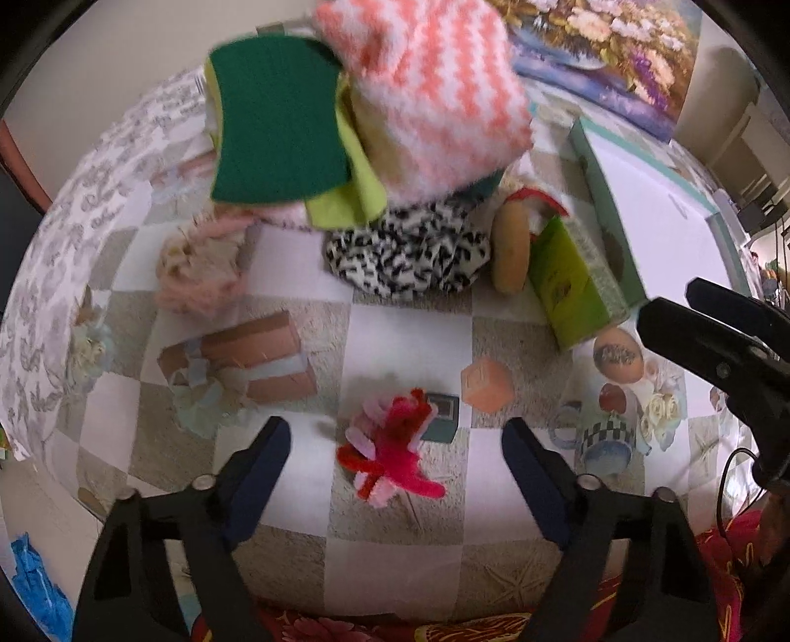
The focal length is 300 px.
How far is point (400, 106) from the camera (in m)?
0.110
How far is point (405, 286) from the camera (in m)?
0.149
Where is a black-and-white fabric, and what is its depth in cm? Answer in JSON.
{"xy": [410, 257], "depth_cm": 14.8}
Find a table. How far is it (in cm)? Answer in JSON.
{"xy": [405, 341], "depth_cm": 15.5}
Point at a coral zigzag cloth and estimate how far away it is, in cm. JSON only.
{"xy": [430, 94], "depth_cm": 10.7}
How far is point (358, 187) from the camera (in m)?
0.142
